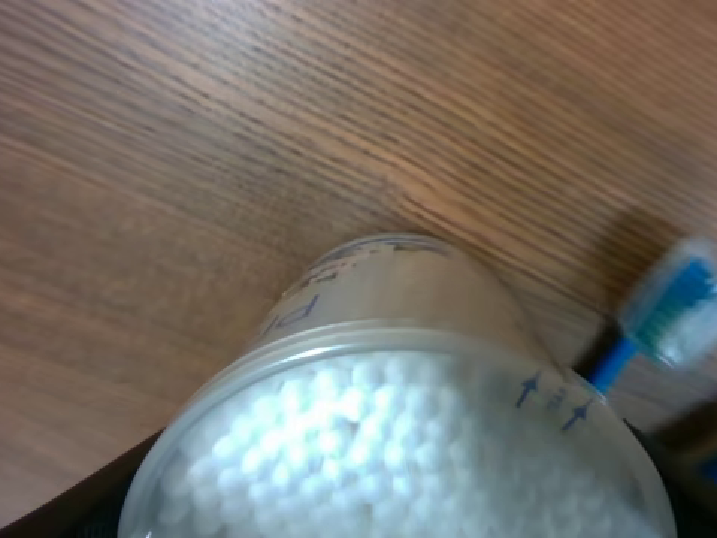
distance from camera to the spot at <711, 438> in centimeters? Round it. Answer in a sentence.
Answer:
From the viewpoint of this photo, the spot at <711, 438> is 16 centimetres away.
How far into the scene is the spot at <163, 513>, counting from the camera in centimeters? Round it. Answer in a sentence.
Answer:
In camera coordinates, the spot at <163, 513> has a depth of 8 centimetres.
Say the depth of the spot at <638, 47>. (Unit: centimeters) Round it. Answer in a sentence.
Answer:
As far as I can tell, the spot at <638, 47> is 13 centimetres from the camera.
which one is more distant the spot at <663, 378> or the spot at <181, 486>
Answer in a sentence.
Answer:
Out of the spot at <663, 378> and the spot at <181, 486>, the one further from the camera is the spot at <663, 378>.
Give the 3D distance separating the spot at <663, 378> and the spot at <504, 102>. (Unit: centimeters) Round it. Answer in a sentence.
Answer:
A string stretched from the spot at <663, 378> to the spot at <504, 102> would measure 11 centimetres.
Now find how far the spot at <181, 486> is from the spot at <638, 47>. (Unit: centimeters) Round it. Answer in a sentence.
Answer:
The actual distance between the spot at <638, 47> and the spot at <181, 486> is close to 15 centimetres.
